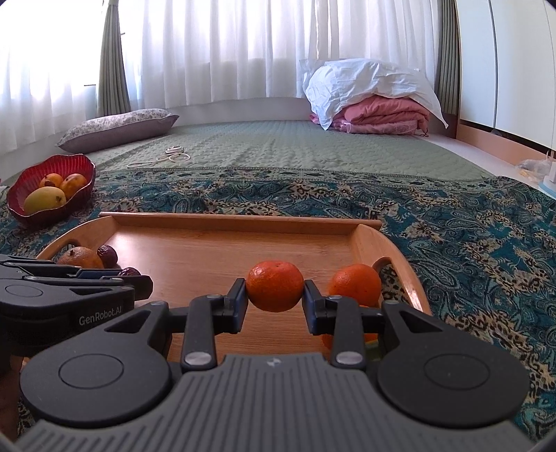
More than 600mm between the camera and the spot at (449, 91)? yes
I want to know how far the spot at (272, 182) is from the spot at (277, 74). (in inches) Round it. around 47in
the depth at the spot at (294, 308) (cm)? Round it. around 19cm
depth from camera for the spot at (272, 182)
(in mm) around 472mm
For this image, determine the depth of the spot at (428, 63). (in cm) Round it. around 122cm
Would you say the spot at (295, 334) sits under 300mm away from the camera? yes
